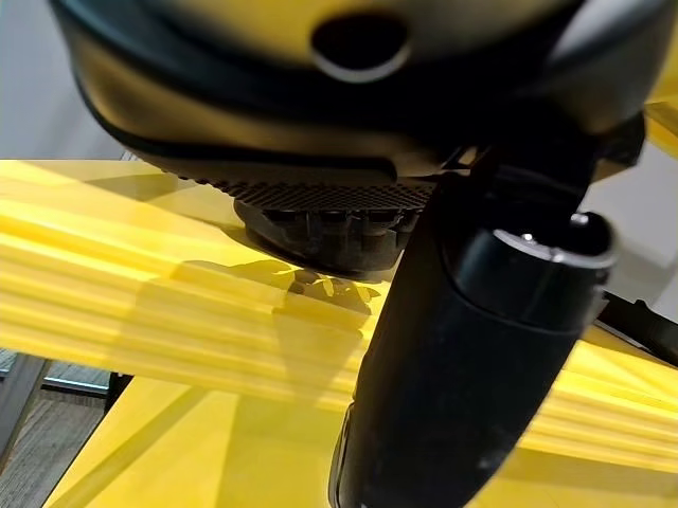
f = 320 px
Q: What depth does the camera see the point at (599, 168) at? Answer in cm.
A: 6.0 cm
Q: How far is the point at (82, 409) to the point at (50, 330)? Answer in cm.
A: 96.7 cm
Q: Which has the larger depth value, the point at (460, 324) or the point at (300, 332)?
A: the point at (300, 332)
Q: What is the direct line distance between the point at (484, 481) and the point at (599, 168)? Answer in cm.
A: 7.2 cm
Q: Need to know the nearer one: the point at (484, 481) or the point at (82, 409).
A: the point at (484, 481)
